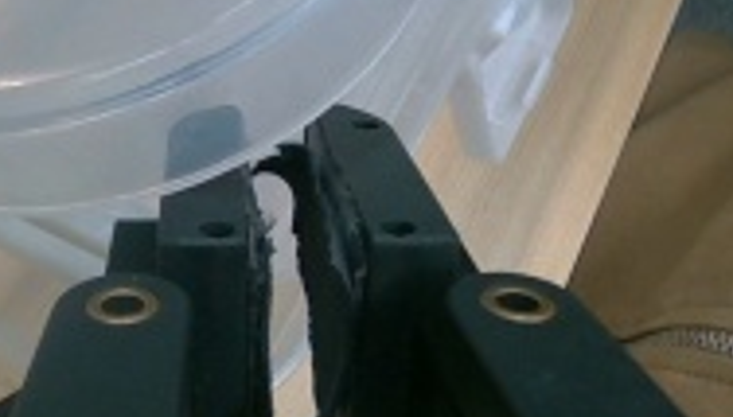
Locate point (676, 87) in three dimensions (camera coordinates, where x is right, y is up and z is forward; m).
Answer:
(0.134, 0.054, 0.404)

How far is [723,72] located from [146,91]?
37.0 centimetres

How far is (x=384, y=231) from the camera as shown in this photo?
0.086 m

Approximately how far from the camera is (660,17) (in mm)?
379

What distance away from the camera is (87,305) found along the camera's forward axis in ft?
0.241

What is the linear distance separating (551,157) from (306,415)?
13.9cm

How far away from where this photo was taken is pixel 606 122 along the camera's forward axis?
1.148ft

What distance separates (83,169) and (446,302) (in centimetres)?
4.8

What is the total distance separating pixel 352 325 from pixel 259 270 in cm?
1.3

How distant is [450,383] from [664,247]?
0.288m

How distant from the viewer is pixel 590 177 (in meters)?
0.338

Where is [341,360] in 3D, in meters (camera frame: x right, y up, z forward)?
(-0.003, -0.015, 0.086)

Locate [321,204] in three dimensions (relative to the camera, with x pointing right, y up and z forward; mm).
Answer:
(-5, 0, 99)

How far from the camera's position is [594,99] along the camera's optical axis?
1.152 ft

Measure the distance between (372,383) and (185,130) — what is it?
3.7 cm

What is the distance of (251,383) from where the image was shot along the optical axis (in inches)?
3.44

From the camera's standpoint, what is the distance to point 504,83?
0.835 feet

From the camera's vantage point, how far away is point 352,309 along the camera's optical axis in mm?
84
